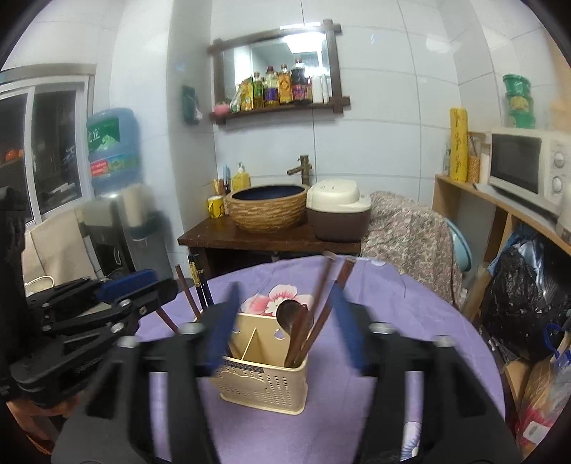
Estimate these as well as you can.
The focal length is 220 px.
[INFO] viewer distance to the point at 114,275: 86.0 centimeters
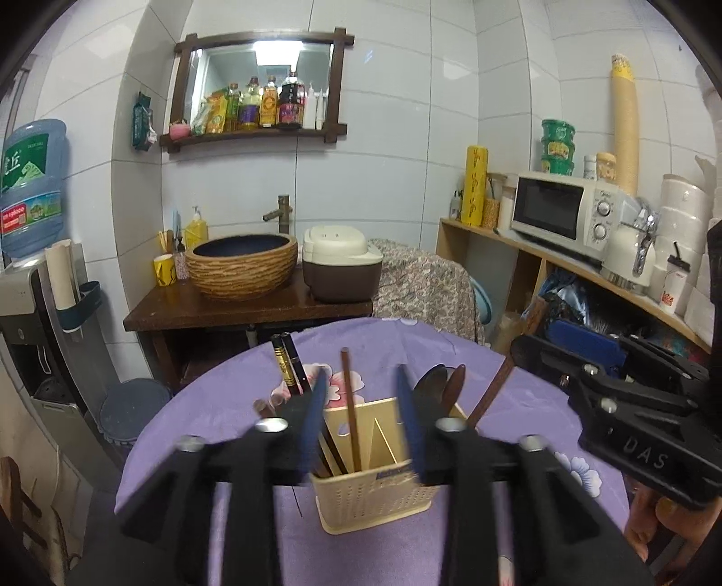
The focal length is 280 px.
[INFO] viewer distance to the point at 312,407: 9.5 centimeters
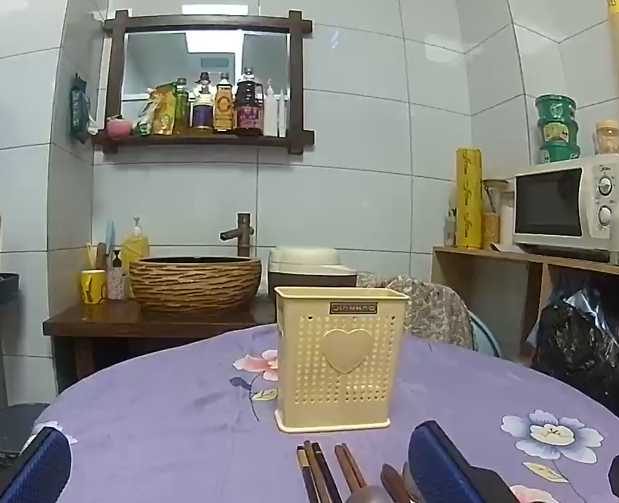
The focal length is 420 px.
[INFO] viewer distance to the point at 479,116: 159.2 centimeters
